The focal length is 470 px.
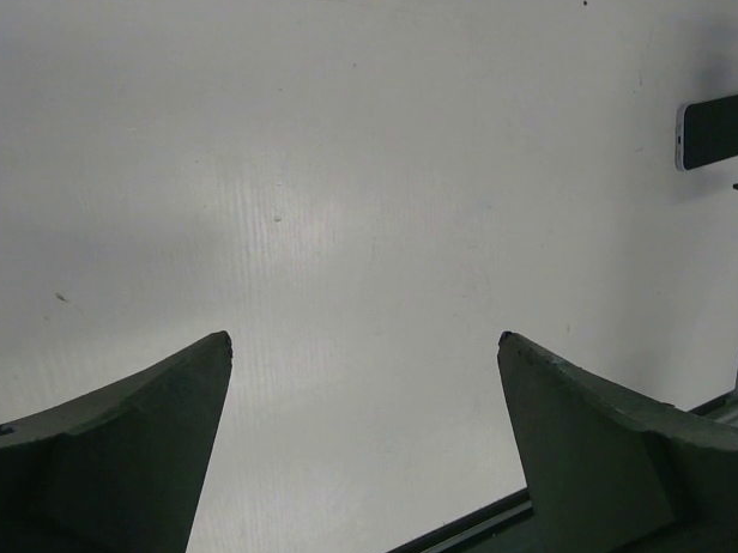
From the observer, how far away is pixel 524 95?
396mm

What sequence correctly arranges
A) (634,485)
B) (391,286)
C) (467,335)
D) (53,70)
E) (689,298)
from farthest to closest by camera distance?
1. (689,298)
2. (467,335)
3. (391,286)
4. (53,70)
5. (634,485)

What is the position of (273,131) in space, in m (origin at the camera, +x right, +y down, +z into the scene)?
(-0.061, -0.093, 0.304)

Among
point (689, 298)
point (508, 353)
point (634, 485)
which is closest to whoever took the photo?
point (634, 485)

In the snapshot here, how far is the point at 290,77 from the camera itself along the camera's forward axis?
30.3 cm

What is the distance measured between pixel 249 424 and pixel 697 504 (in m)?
0.311

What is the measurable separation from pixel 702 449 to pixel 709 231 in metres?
0.641

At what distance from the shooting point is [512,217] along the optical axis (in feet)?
1.357

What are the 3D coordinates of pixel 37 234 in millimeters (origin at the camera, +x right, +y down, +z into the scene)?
(-180, -23, 253)

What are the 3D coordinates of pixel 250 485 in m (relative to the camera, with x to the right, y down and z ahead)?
(-0.087, 0.153, 0.340)

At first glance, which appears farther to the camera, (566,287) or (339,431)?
(566,287)

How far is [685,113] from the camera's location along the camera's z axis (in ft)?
1.628

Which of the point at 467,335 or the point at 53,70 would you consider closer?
the point at 53,70

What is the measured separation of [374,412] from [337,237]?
147 mm

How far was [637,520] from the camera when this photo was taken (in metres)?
0.071

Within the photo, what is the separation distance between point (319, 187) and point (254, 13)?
11.1 cm

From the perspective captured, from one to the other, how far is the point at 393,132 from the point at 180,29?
0.495 feet

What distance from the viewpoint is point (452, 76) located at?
0.359 metres

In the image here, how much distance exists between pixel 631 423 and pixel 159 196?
27.2 centimetres

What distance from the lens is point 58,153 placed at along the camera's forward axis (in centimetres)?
25.1

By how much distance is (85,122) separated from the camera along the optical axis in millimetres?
255

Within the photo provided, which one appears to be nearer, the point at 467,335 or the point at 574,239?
the point at 467,335

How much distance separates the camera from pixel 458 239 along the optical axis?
390 millimetres
